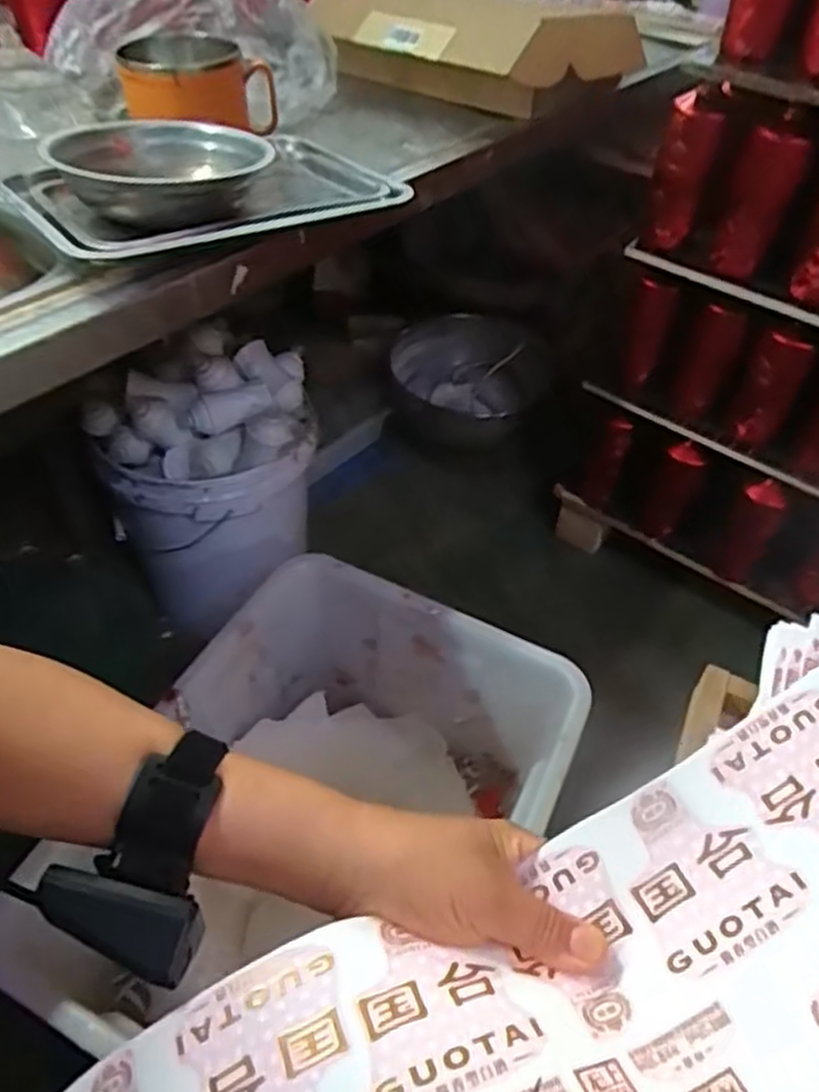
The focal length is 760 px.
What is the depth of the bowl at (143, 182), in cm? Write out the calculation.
Edge pixels: (40, 151), (276, 157)
Physical size ≈ 21.6 cm
Size in the image = sqrt((276 - 40)^2 + (157 - 151)^2) = 236 px
Distance = focal length * physical size / size in the image = 760 * 21.6 / 236 = 69.6 cm
